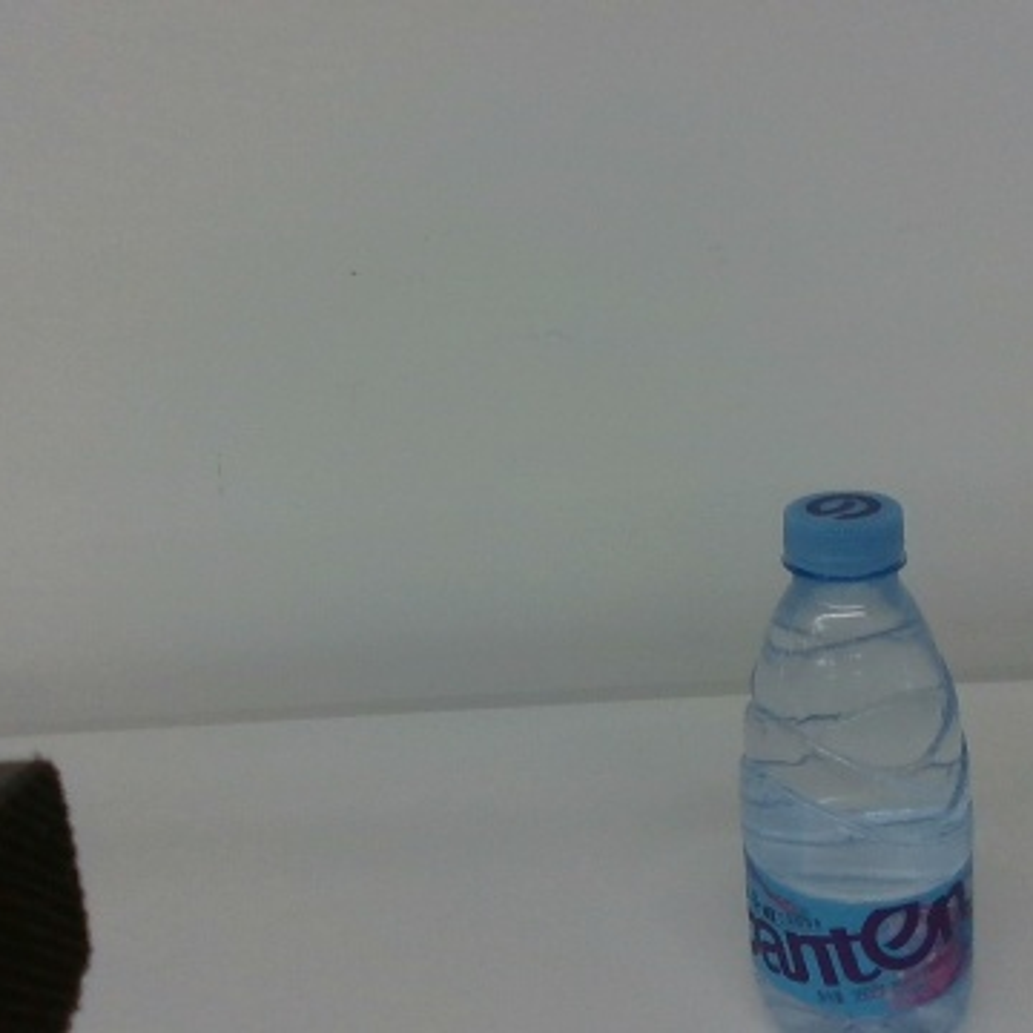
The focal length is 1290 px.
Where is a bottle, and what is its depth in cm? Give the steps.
Location: (856, 744)
Edge pixels: (744, 761), (965, 761)
Size in pixels = 965 - 744 = 221 px
Actual size ≈ 5.8 cm
Distance = focal length * actual size / size in pixels = 1290 * 5.8 / 221 = 33.9 cm
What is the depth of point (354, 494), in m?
0.635
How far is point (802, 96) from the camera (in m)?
0.561
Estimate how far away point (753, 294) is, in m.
0.592
